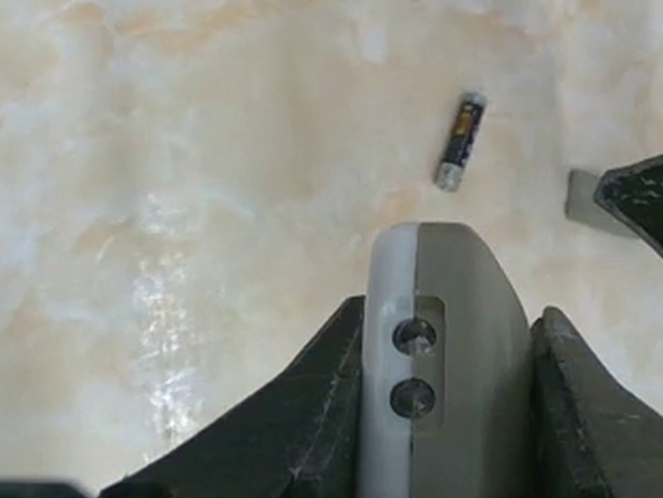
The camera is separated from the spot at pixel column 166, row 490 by 3 inches.
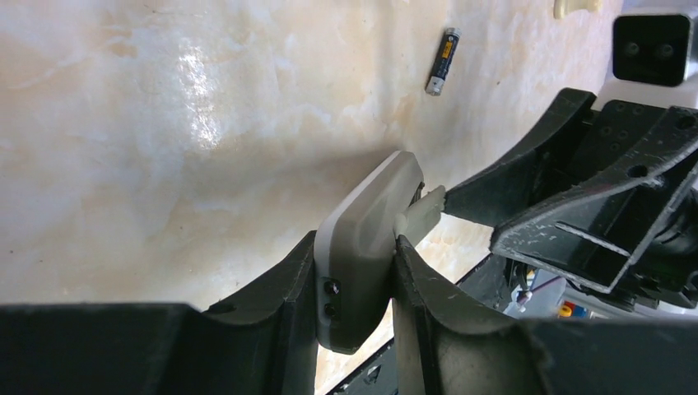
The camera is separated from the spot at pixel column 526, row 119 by 15 inches.
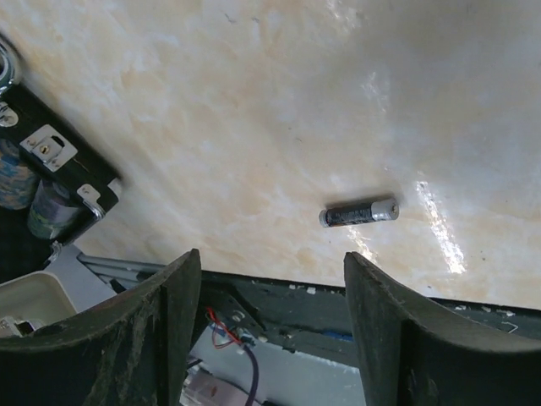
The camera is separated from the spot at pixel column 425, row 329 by 3 inches.
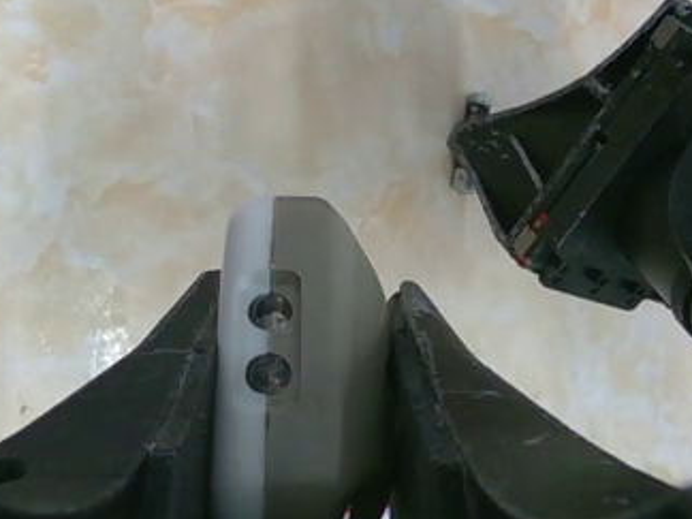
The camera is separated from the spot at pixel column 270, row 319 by 4 inches.
